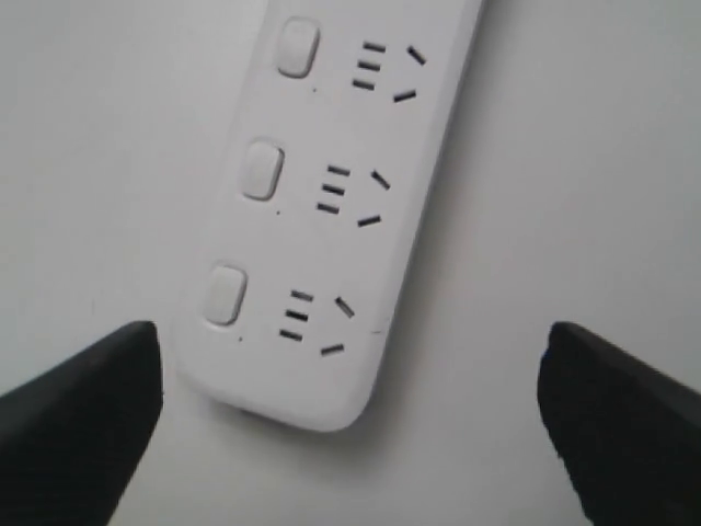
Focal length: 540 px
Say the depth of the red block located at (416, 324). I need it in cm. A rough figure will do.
No red block in this image.
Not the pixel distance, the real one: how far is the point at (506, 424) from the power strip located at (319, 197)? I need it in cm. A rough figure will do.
10
